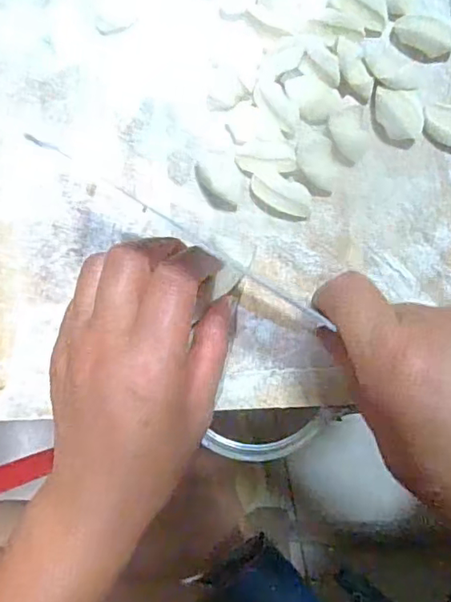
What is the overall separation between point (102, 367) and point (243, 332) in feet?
0.29

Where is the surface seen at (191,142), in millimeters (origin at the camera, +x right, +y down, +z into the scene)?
(-19, -88, 303)

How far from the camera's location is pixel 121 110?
30.9cm

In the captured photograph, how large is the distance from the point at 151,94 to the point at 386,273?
0.16 meters

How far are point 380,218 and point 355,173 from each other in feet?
0.09

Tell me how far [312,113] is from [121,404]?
17.5cm

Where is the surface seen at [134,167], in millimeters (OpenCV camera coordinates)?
(-51, -75, 307)

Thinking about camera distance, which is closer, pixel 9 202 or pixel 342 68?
pixel 342 68

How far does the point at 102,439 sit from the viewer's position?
0.766 ft

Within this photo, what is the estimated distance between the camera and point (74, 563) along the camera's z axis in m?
0.25

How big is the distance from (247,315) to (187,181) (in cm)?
8.1

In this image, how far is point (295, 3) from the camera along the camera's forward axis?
29.4 centimetres

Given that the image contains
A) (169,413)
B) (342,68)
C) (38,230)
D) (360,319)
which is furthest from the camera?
(38,230)

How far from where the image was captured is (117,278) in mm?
235

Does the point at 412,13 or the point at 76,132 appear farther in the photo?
the point at 76,132

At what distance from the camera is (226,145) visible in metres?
0.30

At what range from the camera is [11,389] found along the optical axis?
0.30 m

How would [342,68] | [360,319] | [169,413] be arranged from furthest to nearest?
[342,68] > [169,413] > [360,319]

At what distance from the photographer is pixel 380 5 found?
281 millimetres

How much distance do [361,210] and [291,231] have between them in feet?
0.12

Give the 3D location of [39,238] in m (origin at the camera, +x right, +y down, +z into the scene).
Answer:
(-0.103, -0.035, 0.308)

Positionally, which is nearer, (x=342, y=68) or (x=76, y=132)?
(x=342, y=68)

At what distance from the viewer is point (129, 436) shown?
23.1 cm
